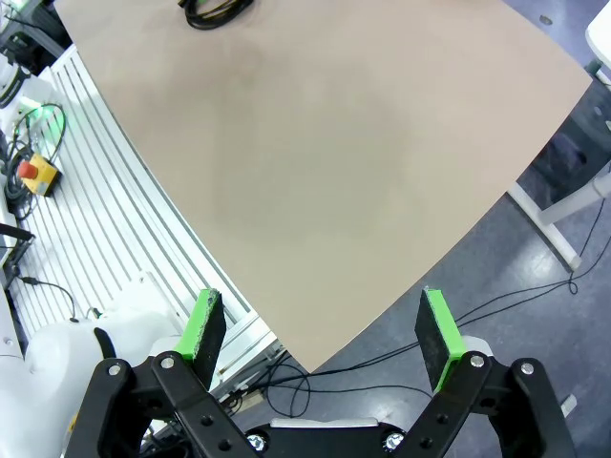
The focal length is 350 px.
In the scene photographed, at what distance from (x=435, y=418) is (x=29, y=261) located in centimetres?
92.1

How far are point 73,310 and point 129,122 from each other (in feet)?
1.375

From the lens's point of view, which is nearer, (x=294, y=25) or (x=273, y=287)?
(x=273, y=287)

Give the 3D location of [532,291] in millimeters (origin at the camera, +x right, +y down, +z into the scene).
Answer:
(869, 209, 1123)

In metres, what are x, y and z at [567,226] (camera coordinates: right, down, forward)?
(1.067, -0.044, 1.127)

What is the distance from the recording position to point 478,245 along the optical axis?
1.194 meters

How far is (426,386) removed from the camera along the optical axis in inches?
45.33

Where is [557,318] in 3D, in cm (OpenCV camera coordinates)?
(98.6, 31.9, 108.1)

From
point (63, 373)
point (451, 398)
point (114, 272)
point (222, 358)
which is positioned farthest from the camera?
point (114, 272)

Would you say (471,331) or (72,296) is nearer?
(72,296)

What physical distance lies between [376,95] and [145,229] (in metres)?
0.464

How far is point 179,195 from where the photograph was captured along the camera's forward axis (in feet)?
1.418

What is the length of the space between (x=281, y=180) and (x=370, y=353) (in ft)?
3.205

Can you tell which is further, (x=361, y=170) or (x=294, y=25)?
(x=294, y=25)

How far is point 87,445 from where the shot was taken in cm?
6.2

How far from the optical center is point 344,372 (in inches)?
47.81

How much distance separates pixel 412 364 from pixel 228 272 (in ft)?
3.306

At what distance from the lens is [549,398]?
7.4cm

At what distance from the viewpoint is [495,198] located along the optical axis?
0.363 meters

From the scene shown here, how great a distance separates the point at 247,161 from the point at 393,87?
212mm

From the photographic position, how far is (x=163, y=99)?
46.8cm

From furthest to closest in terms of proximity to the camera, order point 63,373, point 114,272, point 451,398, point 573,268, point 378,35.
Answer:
point 573,268, point 114,272, point 378,35, point 63,373, point 451,398

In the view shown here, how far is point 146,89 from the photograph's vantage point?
0.480 meters
